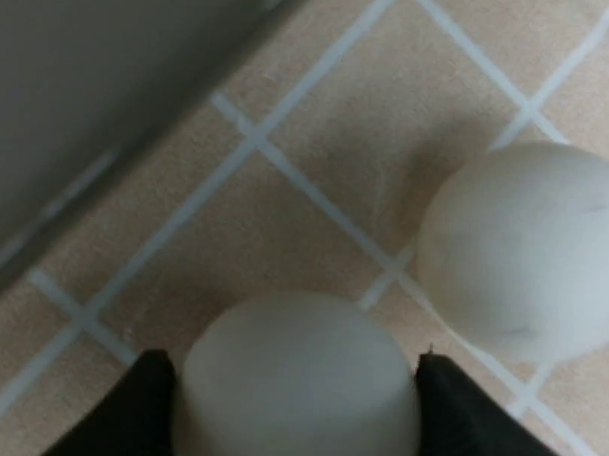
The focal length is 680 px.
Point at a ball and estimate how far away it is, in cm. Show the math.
Position in the image: (538, 241)
Endpoints: (533, 361), (540, 144)
Size in the image = √((540 - 533)² + (361 - 144)²) = 217 px
Physical size ≈ 3.8 cm
Distance from the camera = focal length · physical size / size in the image = 680 · 3.8 / 217 = 11.9 cm
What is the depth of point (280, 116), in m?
0.140
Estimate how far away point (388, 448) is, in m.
0.098
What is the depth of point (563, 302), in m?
0.112
